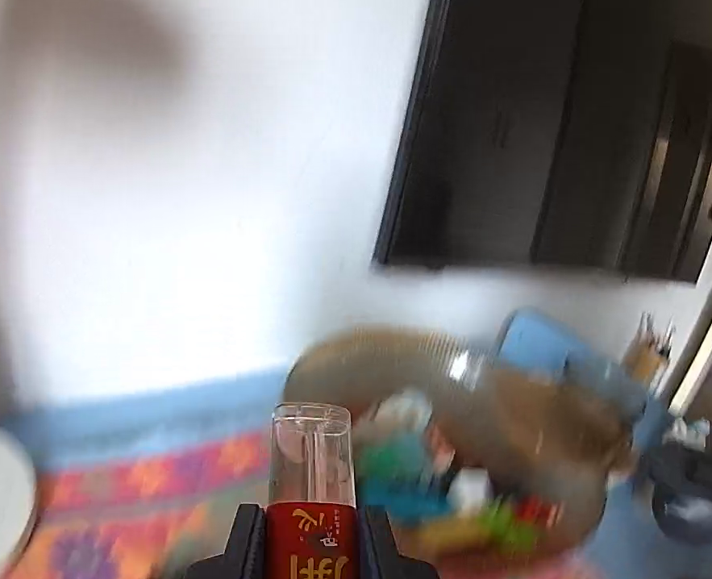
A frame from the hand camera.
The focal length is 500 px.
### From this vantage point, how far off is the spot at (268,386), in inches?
18.7 inches

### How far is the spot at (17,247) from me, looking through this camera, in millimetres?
311 millimetres

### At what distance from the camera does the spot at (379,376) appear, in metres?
0.460 metres

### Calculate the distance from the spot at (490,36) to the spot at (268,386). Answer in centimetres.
38.0 centimetres

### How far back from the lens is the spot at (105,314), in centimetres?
37.7 centimetres

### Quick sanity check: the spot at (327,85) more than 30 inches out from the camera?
no

